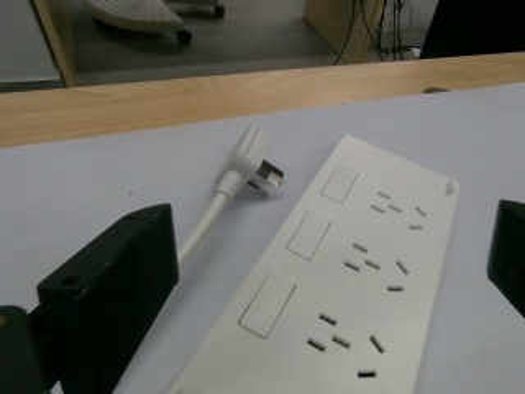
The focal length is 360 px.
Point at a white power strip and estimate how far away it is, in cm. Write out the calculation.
Location: (317, 332)
Edge pixels: (263, 252), (418, 359)
Apparent size = √((418 - 263)² + (359 - 252)²) = 188 px
Physical size ≈ 8.4 cm
Depth = focal length · physical size / apparent size = 360 · 8.4 / 188 = 16.1 cm
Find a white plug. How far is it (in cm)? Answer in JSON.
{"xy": [245, 164], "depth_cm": 20.8}
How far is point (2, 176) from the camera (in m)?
0.213
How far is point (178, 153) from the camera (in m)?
0.248
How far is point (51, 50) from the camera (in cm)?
116.3
